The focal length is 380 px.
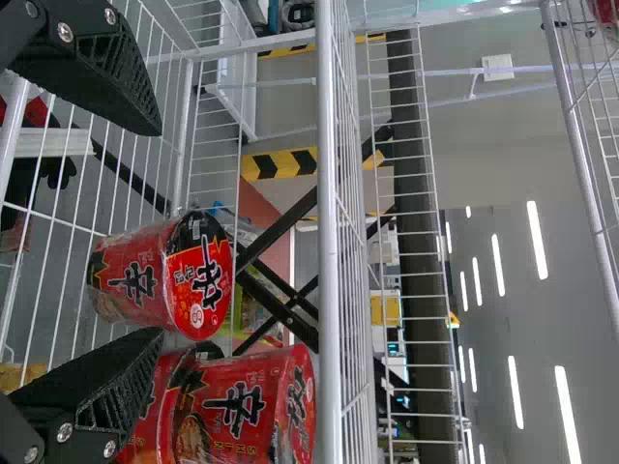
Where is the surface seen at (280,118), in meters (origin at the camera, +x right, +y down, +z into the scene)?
(-0.161, -0.530, 1.811)

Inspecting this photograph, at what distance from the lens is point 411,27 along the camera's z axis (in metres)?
0.576

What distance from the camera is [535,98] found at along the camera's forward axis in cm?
152.9

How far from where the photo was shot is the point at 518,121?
4.989ft

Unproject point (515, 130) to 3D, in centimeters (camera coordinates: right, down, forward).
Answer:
(80.4, -39.6, 151.4)

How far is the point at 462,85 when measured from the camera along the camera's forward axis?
5.304ft

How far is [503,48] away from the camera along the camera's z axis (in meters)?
1.626

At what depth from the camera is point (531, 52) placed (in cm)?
159.2

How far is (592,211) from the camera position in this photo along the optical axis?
1.453ft

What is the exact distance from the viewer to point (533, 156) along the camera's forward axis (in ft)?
5.333

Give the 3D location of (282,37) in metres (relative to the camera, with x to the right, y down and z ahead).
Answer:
(-0.049, -0.307, 0.602)

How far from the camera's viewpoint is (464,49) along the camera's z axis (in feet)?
5.467
